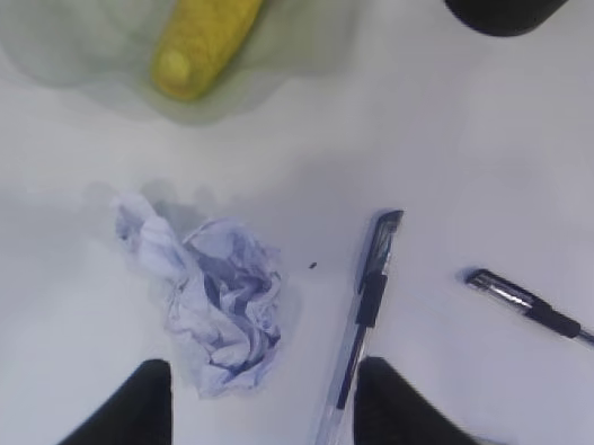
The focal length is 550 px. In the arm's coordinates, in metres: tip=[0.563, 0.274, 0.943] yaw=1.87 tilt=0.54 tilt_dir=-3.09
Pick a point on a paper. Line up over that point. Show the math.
Paper: pixel (221, 305)
Going straight down, the gripper lands at: (215, 364)
Gap right in the image ~ 0.001 m
Gap up in the image ~ 0.026 m
Image right, in the arm's axes = (cos(yaw), sin(yaw)) = (cos(1.87), sin(1.87)) = (-0.295, 0.956)
Image up, in the arm's axes = (-sin(yaw), cos(yaw)) = (-0.956, -0.295)
Move = gap right * image right + gap up * image up = 0.001 * (-0.295, 0.956) + 0.026 * (-0.956, -0.295) = (-0.025, -0.007) m
Target = tip + move = (0.563, 0.274) + (-0.025, -0.007) = (0.538, 0.267) m
Distance to move = sqrt((-0.025)**2 + (-0.007)**2) = 0.026 m
Lined up already (within 0.02 m)? 0.026 >= 0.02, so no
